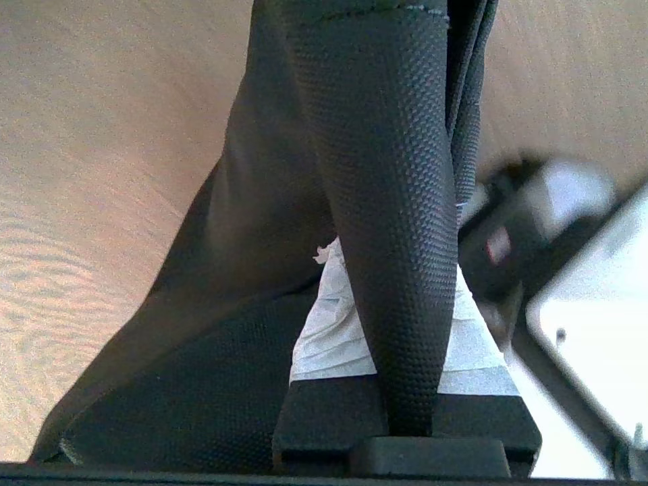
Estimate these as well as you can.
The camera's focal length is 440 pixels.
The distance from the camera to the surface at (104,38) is 515 mm.
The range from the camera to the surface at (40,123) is 504 mm.
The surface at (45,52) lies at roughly 493 mm from the camera.
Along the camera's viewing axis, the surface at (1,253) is 515 mm out.
